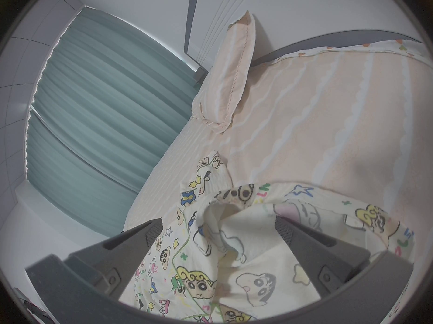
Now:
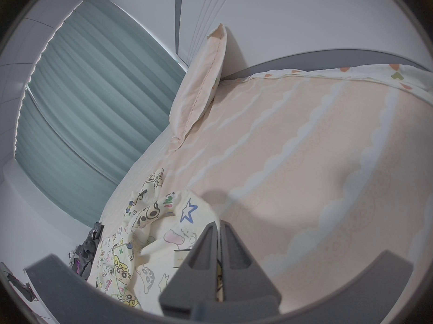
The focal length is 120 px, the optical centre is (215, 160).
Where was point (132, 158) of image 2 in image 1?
[149, 164]
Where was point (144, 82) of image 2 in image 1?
[154, 86]
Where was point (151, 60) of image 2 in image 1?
[158, 64]
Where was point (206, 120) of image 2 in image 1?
[250, 99]
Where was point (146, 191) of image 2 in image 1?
[209, 172]
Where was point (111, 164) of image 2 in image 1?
[129, 172]
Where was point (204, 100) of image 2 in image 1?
[242, 81]
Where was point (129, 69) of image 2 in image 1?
[137, 74]
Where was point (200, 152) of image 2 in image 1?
[266, 121]
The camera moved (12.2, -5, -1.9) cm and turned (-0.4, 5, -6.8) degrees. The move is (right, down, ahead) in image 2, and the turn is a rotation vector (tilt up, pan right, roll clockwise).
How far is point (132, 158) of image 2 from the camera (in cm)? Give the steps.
Match in image 1: (149, 164)
Lens distortion: too large to triangulate
Estimated depth ≈ 140.2 cm
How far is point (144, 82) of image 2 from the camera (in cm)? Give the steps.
Match in image 1: (154, 86)
Lens distortion: too large to triangulate
Estimated depth ≈ 110.7 cm
